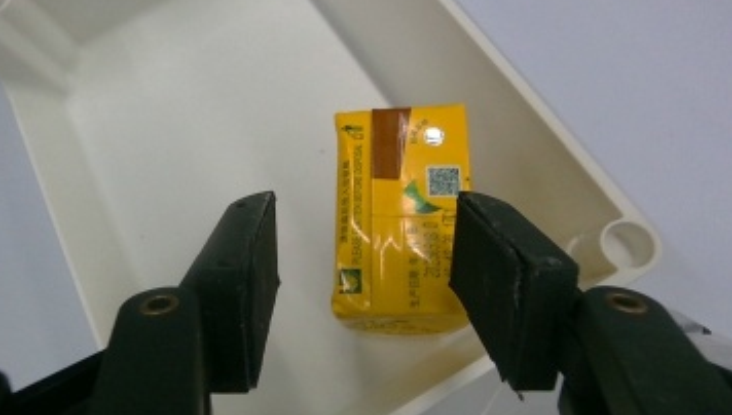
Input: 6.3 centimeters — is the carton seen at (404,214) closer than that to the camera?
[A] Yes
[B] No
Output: [B] No
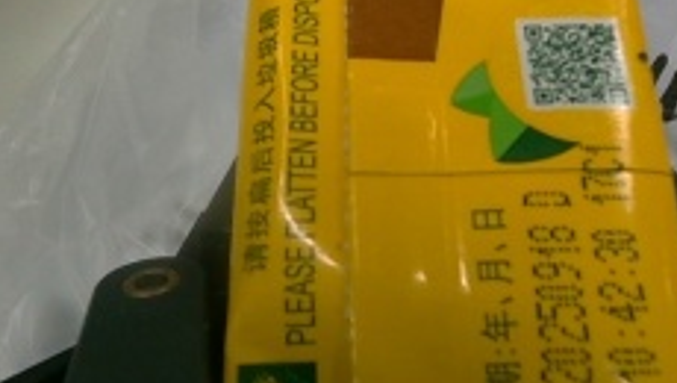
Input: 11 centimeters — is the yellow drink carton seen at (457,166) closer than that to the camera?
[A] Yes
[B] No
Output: [A] Yes
